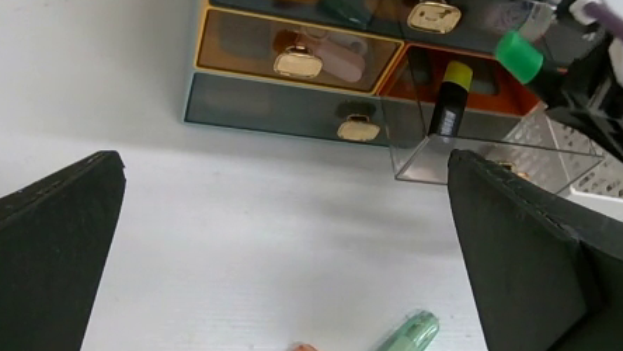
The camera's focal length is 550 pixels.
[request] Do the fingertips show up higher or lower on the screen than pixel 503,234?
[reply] Higher
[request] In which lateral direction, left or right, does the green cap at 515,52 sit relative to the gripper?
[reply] right
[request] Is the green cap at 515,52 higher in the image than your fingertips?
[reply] Yes
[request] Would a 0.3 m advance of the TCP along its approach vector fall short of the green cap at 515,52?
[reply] No
